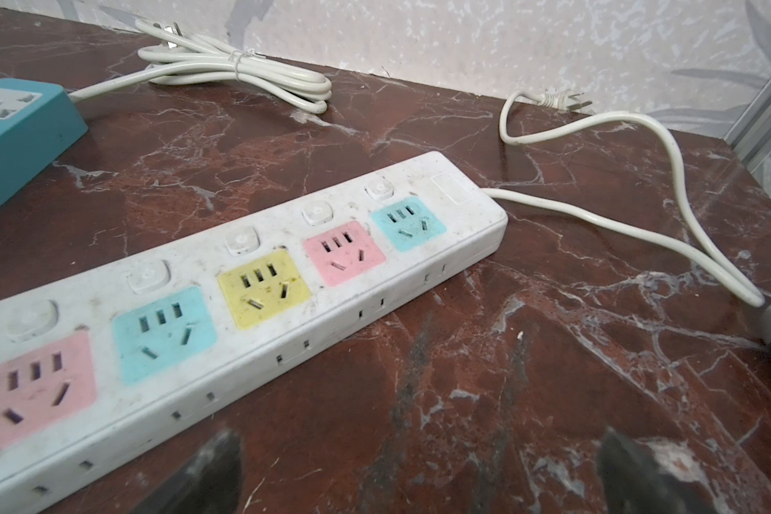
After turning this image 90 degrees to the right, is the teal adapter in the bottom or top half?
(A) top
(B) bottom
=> (A) top
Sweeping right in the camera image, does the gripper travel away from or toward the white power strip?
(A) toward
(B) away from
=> (B) away from
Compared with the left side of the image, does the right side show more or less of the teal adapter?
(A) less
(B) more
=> (A) less
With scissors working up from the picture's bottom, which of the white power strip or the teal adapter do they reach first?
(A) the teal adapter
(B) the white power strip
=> (B) the white power strip
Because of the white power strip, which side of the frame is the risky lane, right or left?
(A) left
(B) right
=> (A) left
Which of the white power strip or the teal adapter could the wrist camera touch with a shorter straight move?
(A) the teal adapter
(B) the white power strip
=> (B) the white power strip
